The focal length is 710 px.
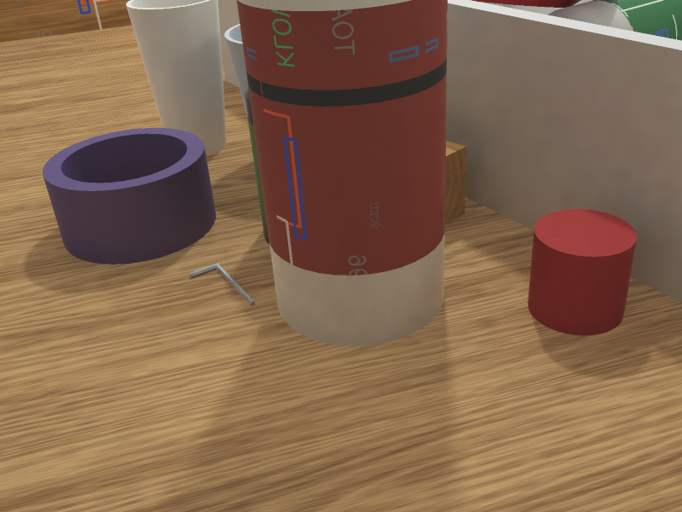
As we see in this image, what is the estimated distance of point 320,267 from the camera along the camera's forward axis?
322 mm

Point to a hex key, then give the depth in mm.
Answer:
[227,276], 398 mm

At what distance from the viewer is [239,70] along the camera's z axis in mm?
481

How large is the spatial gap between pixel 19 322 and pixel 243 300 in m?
0.118

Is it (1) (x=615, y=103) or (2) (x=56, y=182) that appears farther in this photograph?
(2) (x=56, y=182)

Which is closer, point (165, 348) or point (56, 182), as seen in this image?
point (165, 348)

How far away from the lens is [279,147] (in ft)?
0.990

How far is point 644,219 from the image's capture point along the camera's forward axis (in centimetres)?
35.7

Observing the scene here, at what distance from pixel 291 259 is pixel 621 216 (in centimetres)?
17.3

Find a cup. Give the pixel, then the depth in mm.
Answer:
(183, 65), 515 mm

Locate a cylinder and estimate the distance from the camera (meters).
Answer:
(580, 270), 0.320 meters

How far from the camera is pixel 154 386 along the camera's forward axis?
0.326 m

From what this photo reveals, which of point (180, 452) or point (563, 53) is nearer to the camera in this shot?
point (180, 452)

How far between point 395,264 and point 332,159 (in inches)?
2.34

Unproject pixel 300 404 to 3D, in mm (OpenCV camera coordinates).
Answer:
(-17, 64, 309)

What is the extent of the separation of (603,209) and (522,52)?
9.5 cm

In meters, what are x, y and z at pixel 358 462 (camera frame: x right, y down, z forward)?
(0.007, 0.080, 0.279)

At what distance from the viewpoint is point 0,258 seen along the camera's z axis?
43.8 cm

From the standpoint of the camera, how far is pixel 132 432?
30.1 centimetres

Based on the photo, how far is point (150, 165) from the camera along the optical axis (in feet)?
1.588
